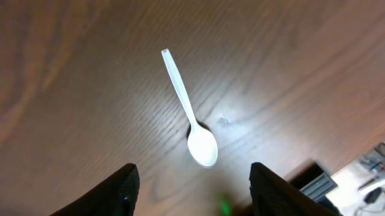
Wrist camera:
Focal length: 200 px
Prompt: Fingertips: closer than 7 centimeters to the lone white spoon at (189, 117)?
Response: No.

